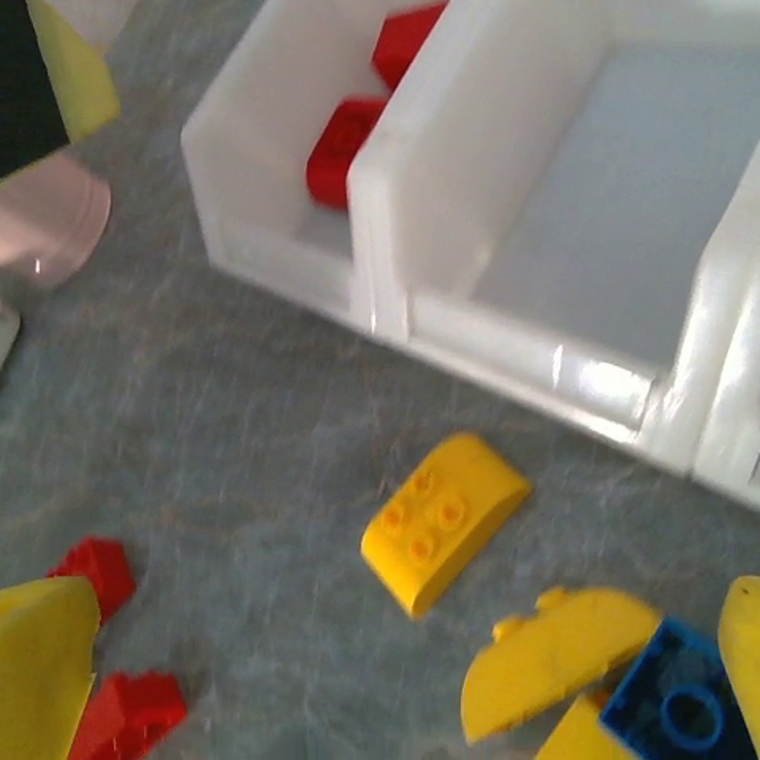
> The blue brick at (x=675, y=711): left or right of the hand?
right
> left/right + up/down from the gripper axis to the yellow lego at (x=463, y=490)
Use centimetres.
1.9 cm to the right / 5.8 cm down
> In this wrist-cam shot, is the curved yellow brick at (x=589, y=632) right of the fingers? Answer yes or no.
yes
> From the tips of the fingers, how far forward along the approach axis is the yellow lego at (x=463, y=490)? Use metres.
0.108 m
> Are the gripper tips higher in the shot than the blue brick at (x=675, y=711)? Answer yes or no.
yes
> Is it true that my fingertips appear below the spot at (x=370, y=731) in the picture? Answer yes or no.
no
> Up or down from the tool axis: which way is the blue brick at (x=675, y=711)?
down
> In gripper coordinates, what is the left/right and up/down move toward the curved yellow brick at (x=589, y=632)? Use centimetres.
4.9 cm to the right / 6.5 cm down
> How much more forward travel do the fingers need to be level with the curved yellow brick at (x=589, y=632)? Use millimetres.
53 mm
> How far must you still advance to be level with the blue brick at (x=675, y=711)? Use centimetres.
2.9 cm
